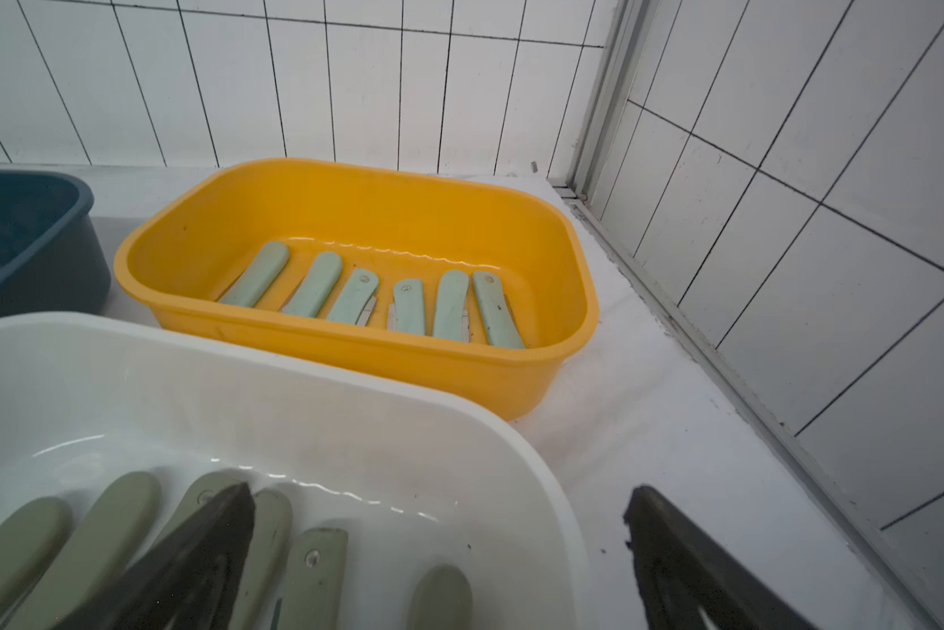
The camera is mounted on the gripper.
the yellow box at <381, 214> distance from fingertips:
23.6 centimeters
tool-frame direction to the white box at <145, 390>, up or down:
Down
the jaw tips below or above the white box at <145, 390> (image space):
Below
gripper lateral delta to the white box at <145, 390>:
Left by 12.9 centimeters
